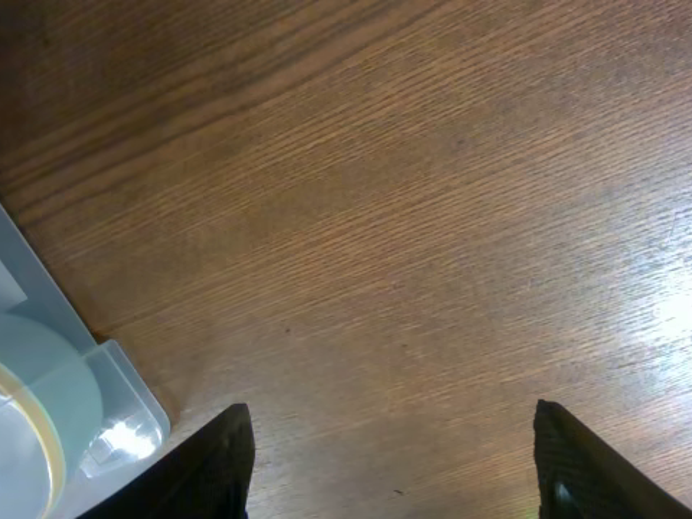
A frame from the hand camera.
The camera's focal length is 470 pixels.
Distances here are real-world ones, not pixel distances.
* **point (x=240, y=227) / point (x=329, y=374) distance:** 94 mm
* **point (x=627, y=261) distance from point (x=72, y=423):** 287 mm
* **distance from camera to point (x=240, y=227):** 245 mm
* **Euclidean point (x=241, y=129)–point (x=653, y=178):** 194 mm
